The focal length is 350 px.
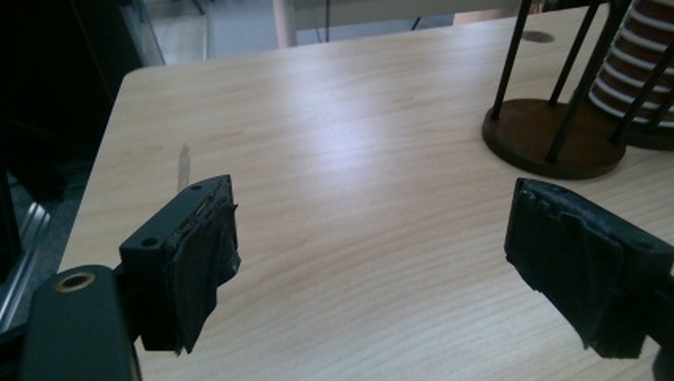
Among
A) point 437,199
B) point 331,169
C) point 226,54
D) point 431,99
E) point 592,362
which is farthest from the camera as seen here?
point 226,54

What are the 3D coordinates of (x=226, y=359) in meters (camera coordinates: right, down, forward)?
(-0.055, 0.085, 0.172)

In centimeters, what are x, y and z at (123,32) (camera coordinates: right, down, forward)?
(-70.1, -52.0, 112.2)

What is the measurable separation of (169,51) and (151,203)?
2382mm

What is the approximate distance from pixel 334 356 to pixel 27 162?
1.44 metres

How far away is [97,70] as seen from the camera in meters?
1.11

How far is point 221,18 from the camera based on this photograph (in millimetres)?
2712

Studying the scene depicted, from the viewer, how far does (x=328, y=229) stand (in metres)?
0.23

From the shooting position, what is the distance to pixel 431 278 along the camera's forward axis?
20.2 centimetres

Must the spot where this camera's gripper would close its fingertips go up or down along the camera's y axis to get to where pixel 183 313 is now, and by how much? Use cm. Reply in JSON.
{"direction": "down", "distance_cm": 1.7}

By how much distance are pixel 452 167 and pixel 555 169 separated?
74 mm

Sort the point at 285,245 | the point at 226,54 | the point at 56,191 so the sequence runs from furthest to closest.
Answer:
1. the point at 226,54
2. the point at 56,191
3. the point at 285,245

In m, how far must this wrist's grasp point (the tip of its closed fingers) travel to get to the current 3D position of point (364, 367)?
0.10

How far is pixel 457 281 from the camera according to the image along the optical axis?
200mm

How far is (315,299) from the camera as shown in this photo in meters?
0.20

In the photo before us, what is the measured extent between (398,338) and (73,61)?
1314 mm

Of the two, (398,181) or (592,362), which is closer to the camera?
(592,362)

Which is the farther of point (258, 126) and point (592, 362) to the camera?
point (258, 126)

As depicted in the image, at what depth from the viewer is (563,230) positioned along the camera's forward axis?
0.255 feet

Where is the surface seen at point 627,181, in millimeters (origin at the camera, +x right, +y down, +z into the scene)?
(219, -7, 258)

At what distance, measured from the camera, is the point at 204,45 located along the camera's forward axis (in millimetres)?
2298

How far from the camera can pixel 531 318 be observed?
0.18m

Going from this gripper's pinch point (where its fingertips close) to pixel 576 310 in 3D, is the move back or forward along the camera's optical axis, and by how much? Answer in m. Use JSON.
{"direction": "back", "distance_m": 0.038}

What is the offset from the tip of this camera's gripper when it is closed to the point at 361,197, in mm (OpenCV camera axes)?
(9, -2, 141)

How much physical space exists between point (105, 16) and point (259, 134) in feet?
3.63

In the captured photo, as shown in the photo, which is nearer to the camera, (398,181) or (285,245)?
(285,245)

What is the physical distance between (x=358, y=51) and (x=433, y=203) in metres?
0.29
